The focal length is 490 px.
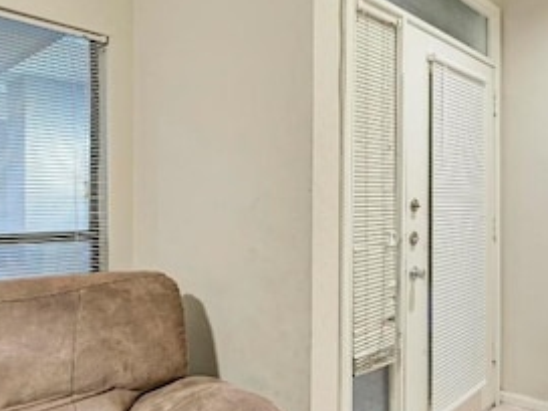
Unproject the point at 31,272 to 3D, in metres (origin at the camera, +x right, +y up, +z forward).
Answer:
(-1.01, -0.29, 2.48)

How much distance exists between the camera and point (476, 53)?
2450mm

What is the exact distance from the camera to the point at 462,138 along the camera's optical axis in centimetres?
237

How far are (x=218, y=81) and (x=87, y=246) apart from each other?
3.61 feet

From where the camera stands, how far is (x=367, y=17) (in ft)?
6.28

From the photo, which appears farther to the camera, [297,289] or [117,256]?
[117,256]

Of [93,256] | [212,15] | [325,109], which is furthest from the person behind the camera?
[93,256]

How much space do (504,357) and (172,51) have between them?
2430 millimetres

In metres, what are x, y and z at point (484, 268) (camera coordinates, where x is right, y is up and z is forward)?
(1.19, -0.36, 2.55)

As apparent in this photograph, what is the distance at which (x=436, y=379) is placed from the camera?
7.28 feet

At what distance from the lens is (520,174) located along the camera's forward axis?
2558 mm

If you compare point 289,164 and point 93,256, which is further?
point 93,256

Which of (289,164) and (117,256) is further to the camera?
(117,256)

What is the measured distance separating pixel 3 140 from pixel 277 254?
136cm

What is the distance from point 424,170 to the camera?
2179mm

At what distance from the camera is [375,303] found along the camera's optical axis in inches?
77.9

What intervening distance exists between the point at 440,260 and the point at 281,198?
95 centimetres

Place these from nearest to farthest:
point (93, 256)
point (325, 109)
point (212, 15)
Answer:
point (325, 109)
point (212, 15)
point (93, 256)

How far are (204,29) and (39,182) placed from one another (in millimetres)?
1029

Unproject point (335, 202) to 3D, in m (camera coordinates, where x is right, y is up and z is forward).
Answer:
(0.24, 0.01, 1.74)

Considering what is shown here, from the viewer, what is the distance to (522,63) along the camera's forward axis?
253 cm

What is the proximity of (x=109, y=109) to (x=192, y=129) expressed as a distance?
1.96ft

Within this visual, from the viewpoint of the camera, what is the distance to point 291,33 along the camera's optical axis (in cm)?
174
